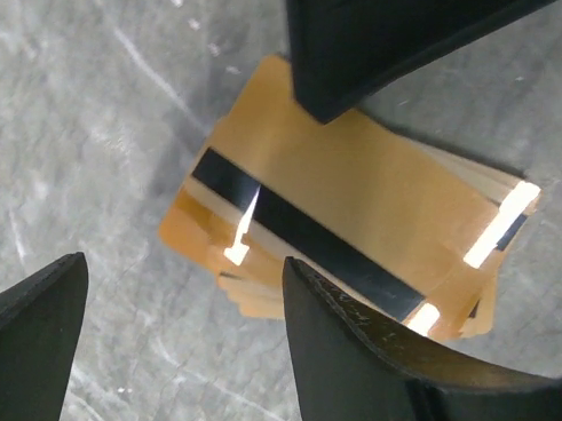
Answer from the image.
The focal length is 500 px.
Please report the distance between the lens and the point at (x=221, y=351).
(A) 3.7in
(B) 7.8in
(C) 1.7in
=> B
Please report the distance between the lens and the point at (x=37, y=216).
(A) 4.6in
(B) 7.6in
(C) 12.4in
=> B
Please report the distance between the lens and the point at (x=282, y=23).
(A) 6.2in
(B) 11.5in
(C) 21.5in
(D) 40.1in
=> A
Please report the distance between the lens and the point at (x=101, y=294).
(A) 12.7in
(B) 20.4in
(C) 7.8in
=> C
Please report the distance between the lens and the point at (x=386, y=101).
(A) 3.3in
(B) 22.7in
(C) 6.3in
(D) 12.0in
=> C
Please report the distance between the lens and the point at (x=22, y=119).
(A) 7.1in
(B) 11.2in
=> A
